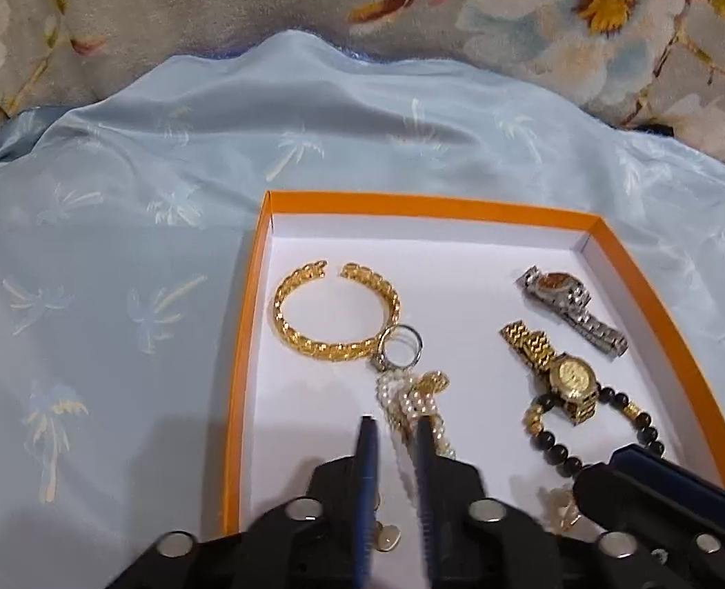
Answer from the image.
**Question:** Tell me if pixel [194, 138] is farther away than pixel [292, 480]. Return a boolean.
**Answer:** true

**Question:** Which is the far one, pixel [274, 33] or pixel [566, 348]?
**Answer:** pixel [274, 33]

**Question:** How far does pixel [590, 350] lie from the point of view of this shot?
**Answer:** approx. 0.200 m

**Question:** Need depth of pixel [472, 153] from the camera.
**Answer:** approx. 0.273 m

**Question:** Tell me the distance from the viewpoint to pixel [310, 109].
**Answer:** approx. 0.272 m

